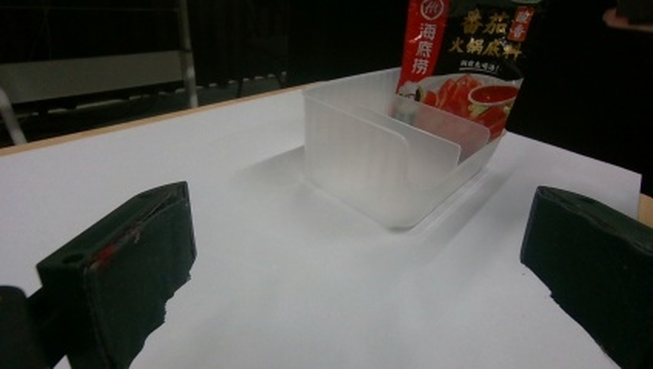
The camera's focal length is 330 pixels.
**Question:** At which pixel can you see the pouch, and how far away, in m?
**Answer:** (462, 69), 0.381 metres

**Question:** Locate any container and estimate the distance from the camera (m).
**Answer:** (385, 154), 0.262 metres

